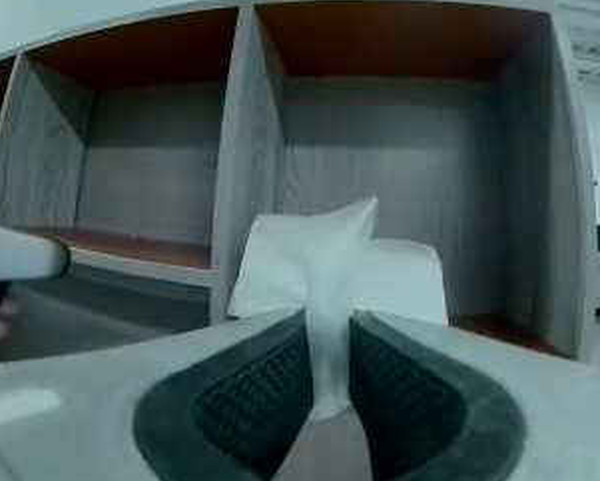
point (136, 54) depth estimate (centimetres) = 26.8
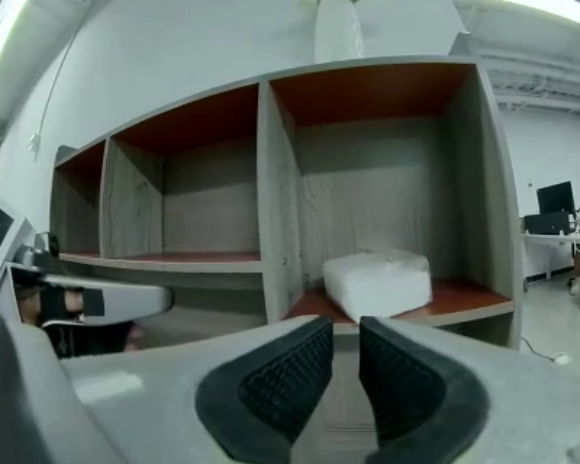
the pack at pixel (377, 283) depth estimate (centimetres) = 19.3
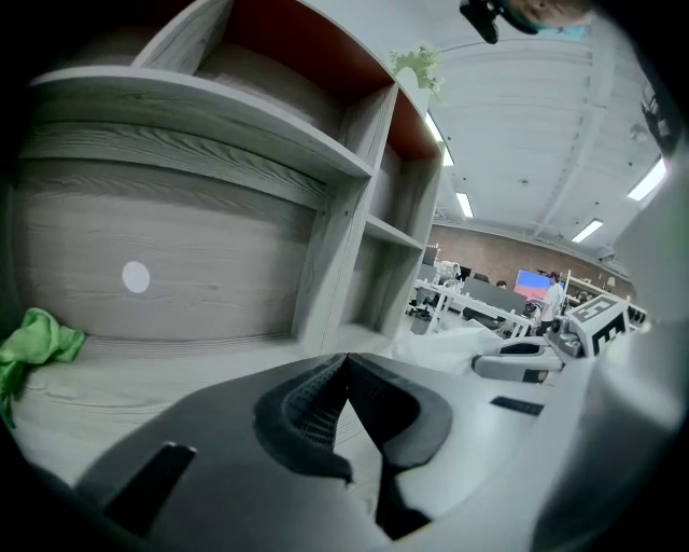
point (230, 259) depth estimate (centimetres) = 23.9
